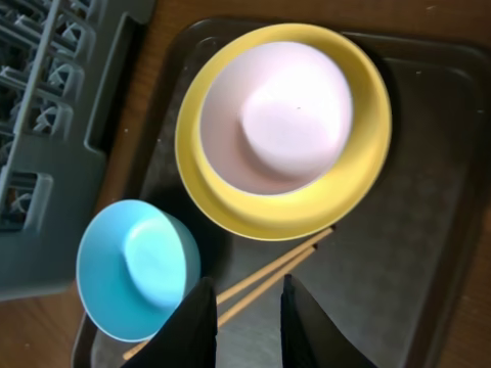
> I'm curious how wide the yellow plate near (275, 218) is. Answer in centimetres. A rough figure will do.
19 cm
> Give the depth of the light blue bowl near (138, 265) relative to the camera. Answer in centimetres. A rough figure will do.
34 cm
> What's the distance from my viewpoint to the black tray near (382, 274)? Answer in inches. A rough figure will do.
10 in
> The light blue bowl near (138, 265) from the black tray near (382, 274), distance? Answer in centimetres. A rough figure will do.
23 cm
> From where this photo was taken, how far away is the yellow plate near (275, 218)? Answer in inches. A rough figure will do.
11 in
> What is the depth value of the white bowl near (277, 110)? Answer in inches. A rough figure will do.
12 in
